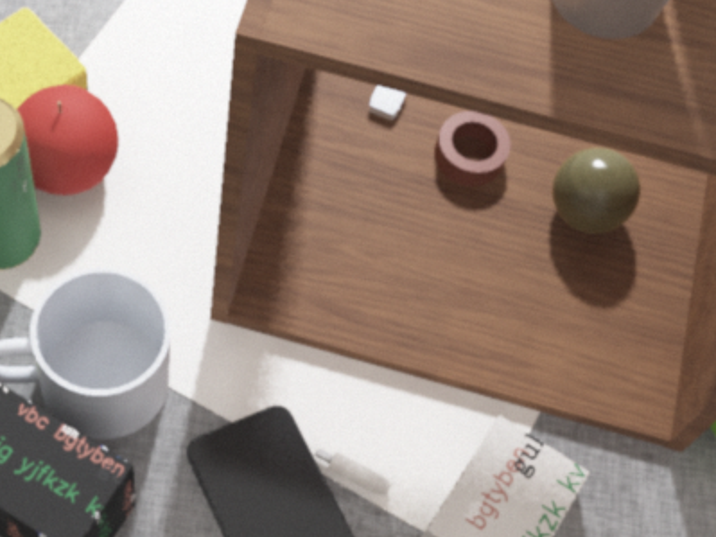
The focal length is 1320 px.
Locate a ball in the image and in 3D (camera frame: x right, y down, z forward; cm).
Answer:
(596, 191), at (15.3, -5.0, 86.6)

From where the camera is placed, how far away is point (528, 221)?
910 millimetres

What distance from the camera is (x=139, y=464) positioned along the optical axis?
80.6cm

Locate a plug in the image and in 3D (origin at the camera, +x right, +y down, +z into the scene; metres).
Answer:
[356, 473], at (-0.001, 0.126, 0.811)

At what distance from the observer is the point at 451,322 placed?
2.845 ft

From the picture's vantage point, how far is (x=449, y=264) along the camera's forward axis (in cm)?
88.6

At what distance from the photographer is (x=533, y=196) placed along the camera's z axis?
91.9cm

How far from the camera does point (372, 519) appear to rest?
0.812 m

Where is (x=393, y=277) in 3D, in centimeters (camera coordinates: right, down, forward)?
(2.3, 0.6, 87.6)

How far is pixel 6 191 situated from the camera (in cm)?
76.6

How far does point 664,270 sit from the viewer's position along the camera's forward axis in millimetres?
907

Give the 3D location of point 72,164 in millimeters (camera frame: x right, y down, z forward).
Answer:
(-183, -67, 834)
